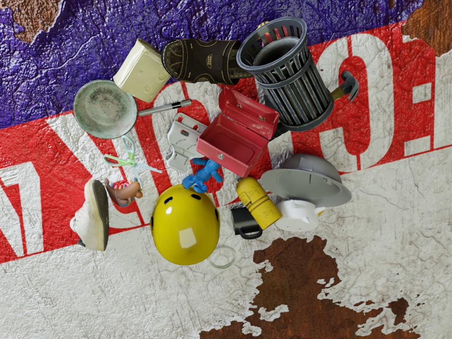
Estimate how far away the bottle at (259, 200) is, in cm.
121.6
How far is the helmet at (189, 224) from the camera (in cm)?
123.7
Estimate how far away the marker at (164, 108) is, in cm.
111.6
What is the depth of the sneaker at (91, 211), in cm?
121.7
